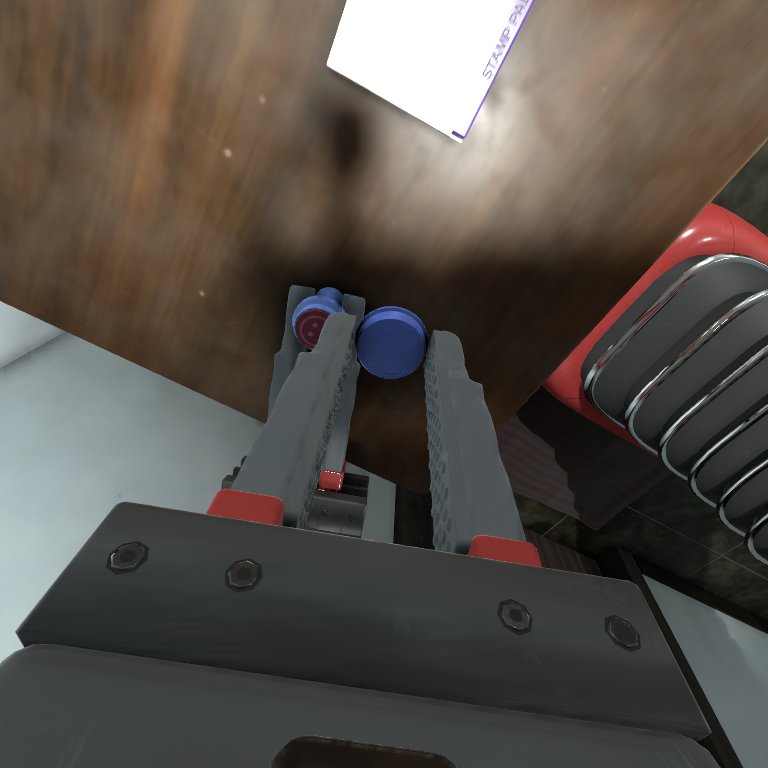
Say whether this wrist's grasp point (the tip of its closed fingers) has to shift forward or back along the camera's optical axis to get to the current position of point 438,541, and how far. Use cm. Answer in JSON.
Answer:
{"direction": "back", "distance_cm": 7.4}

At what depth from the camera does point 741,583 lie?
4.854ft

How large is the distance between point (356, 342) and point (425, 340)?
0.091ft

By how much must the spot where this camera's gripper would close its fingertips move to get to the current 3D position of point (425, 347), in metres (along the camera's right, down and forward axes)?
(0.013, 0.003, -0.006)

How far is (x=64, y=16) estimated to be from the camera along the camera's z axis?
0.586 feet

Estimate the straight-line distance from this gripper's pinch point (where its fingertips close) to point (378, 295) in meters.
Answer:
0.075

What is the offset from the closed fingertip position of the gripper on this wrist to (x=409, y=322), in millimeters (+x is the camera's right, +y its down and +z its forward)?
(7, -6, -12)

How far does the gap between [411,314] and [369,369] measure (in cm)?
2.8

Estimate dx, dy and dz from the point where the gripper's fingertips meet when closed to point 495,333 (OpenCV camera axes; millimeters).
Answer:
(62, -12, 75)

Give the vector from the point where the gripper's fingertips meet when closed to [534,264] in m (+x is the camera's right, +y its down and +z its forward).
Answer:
(0.077, -0.046, 0.053)

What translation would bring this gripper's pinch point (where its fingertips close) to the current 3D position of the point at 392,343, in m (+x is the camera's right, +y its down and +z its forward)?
(0.000, 0.002, -0.007)

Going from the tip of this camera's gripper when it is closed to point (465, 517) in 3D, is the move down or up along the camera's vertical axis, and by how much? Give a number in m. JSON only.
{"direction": "down", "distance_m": 0.044}

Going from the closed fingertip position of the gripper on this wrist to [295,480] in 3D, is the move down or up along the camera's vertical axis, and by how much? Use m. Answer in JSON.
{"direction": "down", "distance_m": 0.037}

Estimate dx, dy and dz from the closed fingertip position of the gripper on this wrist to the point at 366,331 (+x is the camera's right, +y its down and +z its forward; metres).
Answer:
(-0.010, -0.003, -0.010)

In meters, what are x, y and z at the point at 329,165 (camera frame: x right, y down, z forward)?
(-0.027, -0.107, 0.202)

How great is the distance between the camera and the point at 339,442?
23.2 centimetres

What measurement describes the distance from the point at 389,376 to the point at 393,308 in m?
0.027

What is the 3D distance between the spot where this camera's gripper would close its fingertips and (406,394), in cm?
10.4

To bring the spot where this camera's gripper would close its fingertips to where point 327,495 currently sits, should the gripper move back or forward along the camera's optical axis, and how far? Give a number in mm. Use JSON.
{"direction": "forward", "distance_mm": 62}

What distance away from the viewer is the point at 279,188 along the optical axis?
20.9 centimetres
